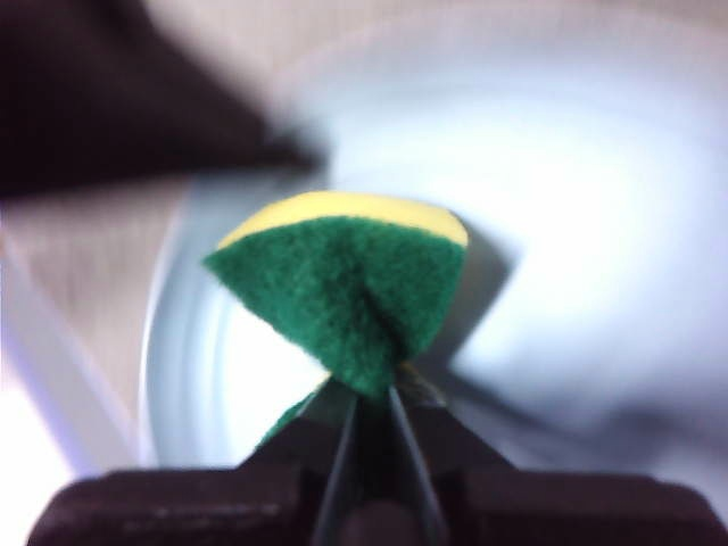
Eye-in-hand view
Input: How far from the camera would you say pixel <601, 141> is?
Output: 14.4 cm
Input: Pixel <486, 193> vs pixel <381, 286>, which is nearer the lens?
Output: pixel <381, 286>
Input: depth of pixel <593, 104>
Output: 14.5 cm
